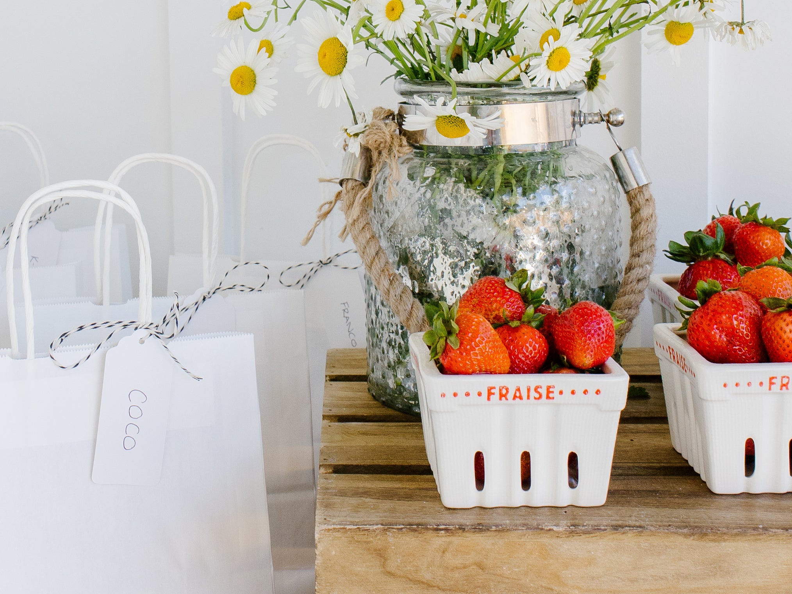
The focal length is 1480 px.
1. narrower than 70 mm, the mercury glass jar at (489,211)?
Nope.
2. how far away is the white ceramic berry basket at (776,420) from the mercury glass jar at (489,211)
The mercury glass jar at (489,211) and the white ceramic berry basket at (776,420) are 200 mm apart.
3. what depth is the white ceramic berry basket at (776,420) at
The camera's distance to the white ceramic berry basket at (776,420) comes out to 764 mm.
